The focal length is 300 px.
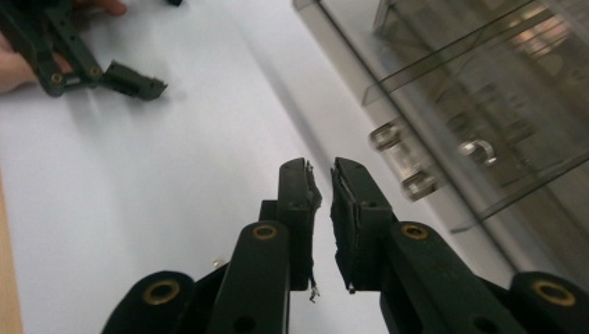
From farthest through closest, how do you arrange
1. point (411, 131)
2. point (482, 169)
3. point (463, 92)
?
point (482, 169)
point (463, 92)
point (411, 131)

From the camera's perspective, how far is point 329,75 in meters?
0.240

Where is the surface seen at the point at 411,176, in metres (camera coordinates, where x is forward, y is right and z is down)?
(0.123, 0.048, 0.003)

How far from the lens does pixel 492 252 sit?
0.629 ft

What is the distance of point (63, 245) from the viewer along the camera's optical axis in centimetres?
21.1

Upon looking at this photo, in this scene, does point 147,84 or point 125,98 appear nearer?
point 147,84

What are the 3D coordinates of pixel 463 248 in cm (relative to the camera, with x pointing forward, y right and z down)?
(19.4, 11.0, 5.2)

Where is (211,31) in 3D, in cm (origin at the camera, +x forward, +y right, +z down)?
(26.2, -7.1, -11.9)

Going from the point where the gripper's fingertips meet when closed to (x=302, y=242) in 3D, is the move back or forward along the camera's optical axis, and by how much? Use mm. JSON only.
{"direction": "back", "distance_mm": 33}

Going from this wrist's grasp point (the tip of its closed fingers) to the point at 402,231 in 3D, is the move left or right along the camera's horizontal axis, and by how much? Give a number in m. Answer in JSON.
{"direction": "right", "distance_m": 0.017}

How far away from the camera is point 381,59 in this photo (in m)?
0.240

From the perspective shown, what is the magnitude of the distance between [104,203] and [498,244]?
27.1 centimetres

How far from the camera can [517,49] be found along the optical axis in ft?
0.472

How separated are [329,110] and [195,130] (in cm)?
10.5

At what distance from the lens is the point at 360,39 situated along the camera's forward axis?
24.7 cm

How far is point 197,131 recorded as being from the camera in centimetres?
23.3

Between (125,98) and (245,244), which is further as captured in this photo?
(125,98)

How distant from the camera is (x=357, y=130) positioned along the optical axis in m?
0.224

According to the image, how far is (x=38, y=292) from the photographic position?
20.2 cm

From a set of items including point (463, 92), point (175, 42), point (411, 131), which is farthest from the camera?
point (175, 42)

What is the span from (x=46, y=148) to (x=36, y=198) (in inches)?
1.58

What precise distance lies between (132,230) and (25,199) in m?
0.089

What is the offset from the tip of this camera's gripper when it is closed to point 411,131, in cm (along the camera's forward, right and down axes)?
(0.6, 3.8, -2.3)

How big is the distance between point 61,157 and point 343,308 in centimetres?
23.6

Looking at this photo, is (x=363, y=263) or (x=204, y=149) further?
(x=204, y=149)

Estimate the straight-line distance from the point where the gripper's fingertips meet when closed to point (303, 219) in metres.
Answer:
0.034

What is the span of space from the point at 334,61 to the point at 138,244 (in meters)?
0.200
